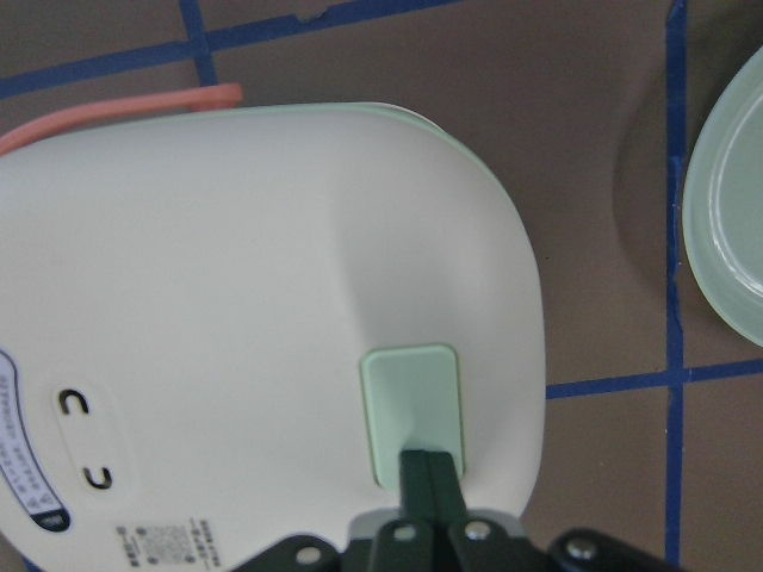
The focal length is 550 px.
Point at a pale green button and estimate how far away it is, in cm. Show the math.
Location: (411, 399)
Edges: (367, 422), (459, 413)
Span in the image = sqrt((459 - 367)**2 + (422 - 413)**2) = 92 px
Real span ~ 2.5 cm
Depth = focal length * real span / span in the image = 550 * 2.5 / 92 = 14.9 cm
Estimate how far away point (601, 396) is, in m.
0.35
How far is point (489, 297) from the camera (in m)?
0.14
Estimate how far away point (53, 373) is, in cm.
14.9
